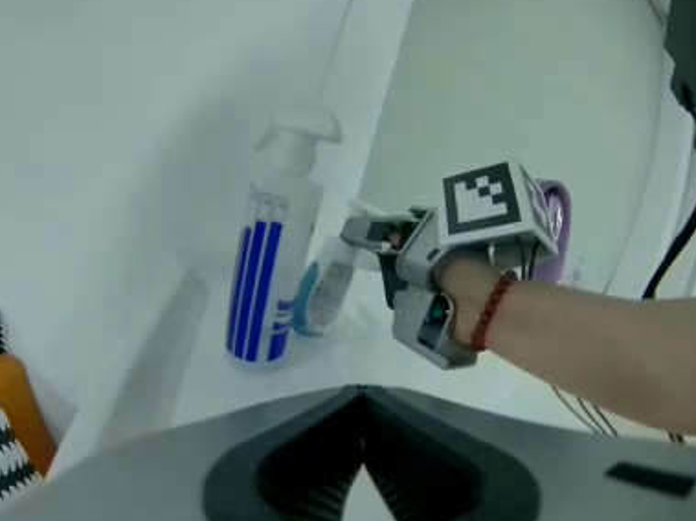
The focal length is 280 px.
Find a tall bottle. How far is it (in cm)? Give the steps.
Location: (263, 274)
Endpoints: (244, 225), (310, 242)
Size in the image = sqrt((310 - 244)^2 + (242 - 225)^2) = 68 px
True size: about 5.4 cm
Distance = focal length * true size / size in the image = 280 * 5.4 / 68 = 22.2 cm
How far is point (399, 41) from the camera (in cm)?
37.6
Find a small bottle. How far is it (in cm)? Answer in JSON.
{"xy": [324, 294], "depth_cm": 30.9}
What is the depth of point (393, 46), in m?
0.38
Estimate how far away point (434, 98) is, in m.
0.59
